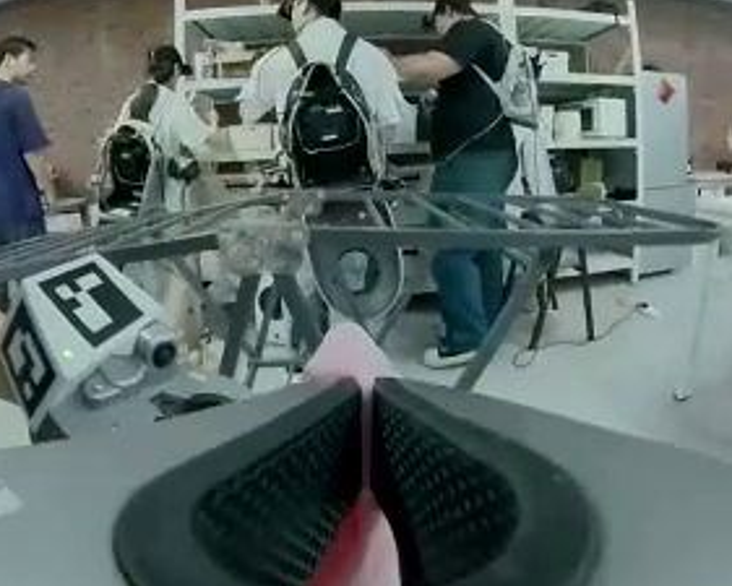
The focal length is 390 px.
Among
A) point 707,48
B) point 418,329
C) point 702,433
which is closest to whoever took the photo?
point 702,433

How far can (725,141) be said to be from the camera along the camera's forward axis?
2.931 metres

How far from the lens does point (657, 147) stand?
2.260m

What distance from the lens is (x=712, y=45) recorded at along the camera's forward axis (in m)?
2.618

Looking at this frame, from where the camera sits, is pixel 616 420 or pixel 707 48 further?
pixel 707 48

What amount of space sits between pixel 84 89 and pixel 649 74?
425.1cm

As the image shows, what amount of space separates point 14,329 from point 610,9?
10.241 feet

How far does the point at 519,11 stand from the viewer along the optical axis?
6.196 ft

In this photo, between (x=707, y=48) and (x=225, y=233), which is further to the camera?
(x=707, y=48)

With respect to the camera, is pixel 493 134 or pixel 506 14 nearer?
pixel 493 134

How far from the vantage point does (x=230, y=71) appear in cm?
190.6

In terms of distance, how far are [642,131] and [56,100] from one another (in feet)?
14.549

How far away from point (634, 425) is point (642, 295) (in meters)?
1.425

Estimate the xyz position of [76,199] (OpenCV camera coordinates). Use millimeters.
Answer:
(-2254, -617, 2590)

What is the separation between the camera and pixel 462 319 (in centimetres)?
179.8

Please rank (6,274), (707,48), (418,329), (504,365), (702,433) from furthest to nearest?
(707,48)
(418,329)
(504,365)
(702,433)
(6,274)

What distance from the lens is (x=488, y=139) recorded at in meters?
1.510

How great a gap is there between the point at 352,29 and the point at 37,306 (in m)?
2.683

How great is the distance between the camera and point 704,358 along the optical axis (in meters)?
1.577

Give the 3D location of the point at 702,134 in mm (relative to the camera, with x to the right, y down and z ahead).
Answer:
(3285, -1337, 2888)

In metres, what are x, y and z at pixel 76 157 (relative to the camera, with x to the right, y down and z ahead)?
(-2.299, -0.949, 2.551)

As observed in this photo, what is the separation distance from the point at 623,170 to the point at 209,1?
331.3 cm

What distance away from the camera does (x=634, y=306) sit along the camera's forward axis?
2.220 metres
